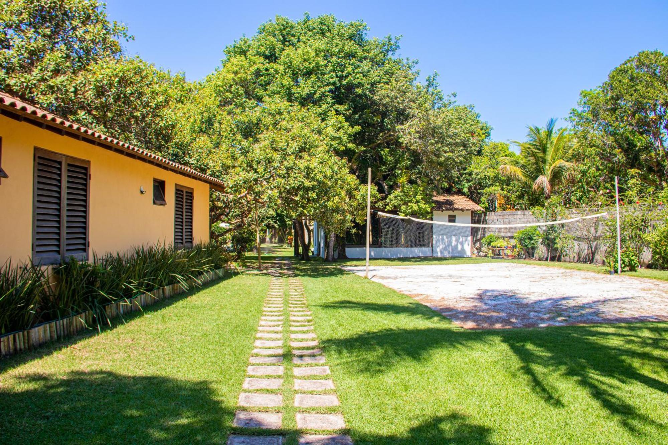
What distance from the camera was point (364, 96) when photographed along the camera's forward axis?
67.9 ft

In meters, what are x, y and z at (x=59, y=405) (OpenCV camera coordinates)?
(-2.09, 1.39, 3.28)

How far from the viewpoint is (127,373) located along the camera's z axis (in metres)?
4.13

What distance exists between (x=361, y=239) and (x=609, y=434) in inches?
855

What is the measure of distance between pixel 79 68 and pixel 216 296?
10628mm

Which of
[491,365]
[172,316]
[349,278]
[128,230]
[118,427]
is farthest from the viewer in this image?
[349,278]

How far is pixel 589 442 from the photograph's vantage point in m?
3.01

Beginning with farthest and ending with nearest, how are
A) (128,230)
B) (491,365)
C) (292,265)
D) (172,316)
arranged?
(292,265)
(128,230)
(172,316)
(491,365)

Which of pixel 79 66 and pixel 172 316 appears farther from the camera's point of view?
pixel 79 66

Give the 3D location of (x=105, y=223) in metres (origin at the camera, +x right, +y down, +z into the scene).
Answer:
(-4.01, 0.01, 7.55)

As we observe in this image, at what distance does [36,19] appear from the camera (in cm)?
1403

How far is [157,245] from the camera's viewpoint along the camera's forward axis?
9.57 metres

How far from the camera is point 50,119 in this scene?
17.7 ft

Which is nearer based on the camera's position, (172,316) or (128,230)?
(172,316)

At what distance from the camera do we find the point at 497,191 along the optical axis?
1062 inches

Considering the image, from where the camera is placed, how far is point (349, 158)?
22078 mm

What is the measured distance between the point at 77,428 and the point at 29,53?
14.7 metres

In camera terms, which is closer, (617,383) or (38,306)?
(617,383)

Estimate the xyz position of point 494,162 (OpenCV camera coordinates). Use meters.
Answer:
(11.25, -4.25, 30.27)

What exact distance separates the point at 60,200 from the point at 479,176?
24.9 meters

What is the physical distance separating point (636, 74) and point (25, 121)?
21.1m

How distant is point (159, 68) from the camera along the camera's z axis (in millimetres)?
22766

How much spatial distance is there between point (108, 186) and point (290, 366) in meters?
5.15
